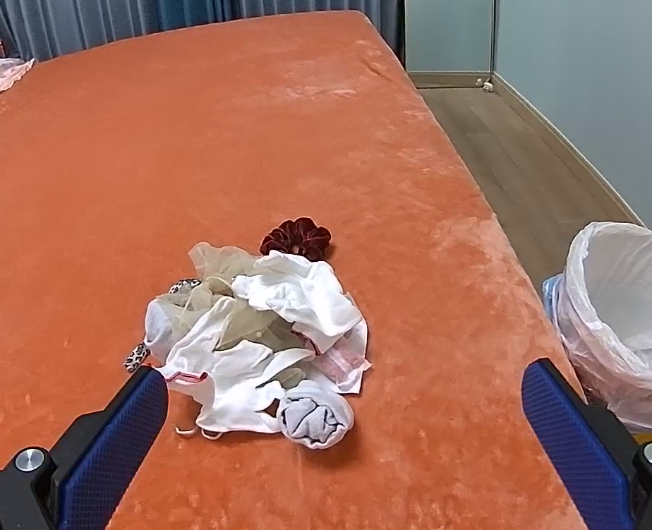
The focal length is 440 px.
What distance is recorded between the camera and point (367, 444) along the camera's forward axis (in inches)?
13.32

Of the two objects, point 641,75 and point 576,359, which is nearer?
point 576,359

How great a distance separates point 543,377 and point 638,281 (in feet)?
1.825

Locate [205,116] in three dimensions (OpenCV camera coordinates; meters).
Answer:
(-0.243, -0.295, 0.812)

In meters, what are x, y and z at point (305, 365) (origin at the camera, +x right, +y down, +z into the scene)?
(-0.018, 0.091, 0.387)

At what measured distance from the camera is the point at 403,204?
22.35 inches

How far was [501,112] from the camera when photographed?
1819 mm

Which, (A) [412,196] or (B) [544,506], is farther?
(A) [412,196]

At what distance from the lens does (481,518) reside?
0.281 meters

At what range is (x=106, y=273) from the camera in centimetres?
50.6

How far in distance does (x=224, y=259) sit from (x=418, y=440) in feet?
0.804

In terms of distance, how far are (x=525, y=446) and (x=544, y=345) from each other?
11.9 cm

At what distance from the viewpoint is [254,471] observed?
0.326 m

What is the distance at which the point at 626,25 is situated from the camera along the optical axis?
0.980 meters

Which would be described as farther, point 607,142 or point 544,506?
point 607,142

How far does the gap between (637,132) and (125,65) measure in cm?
163.6

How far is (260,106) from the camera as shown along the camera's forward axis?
0.821 meters

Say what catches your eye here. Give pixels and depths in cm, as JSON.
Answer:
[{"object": "dark red scrunchie", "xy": [296, 237], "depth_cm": 50.8}, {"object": "lined bin", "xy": [651, 323], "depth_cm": 50.1}, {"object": "orange bed", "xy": [58, 216], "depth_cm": 60.4}]
